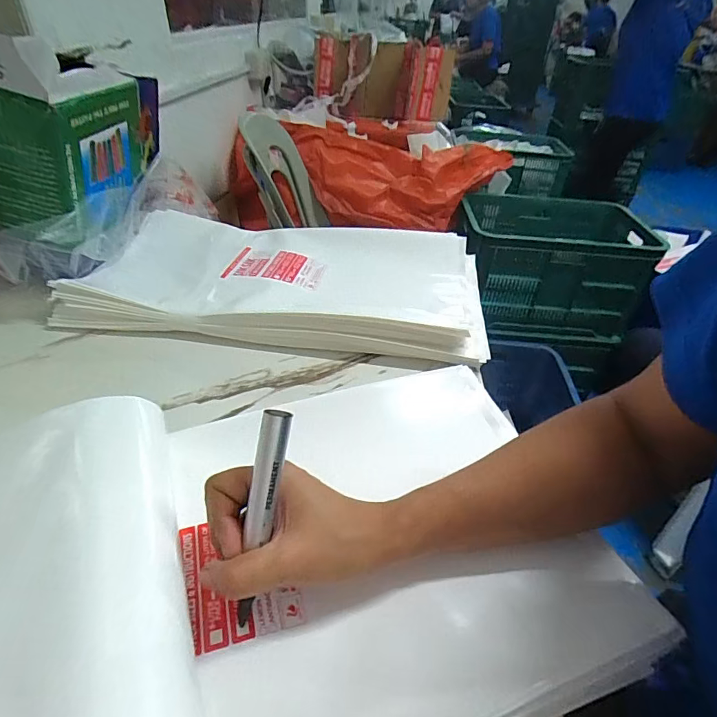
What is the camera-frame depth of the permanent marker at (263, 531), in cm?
25.5
